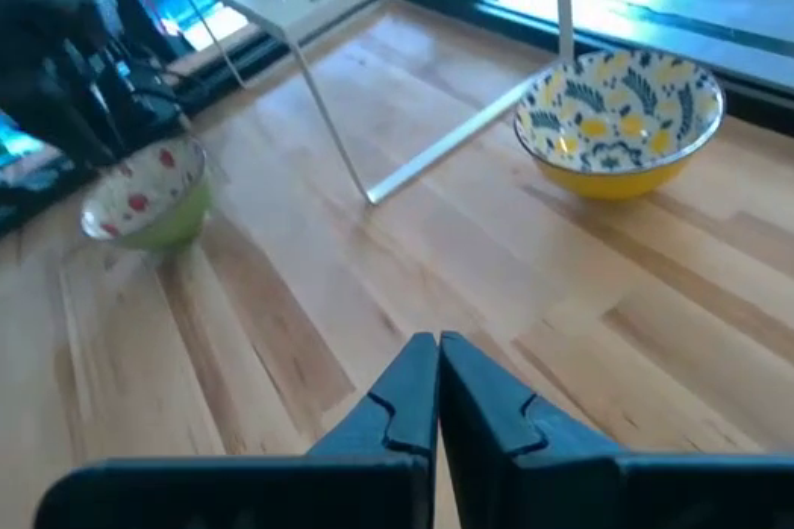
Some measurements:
Looking at the gripper, is the bowl located at (618, 109) off to its left or its right? Answer: Right
What vertical correction in the tool frame aligns the tool tip with the bowl located at (618, 109), in cm? Answer: Up 4 centimeters
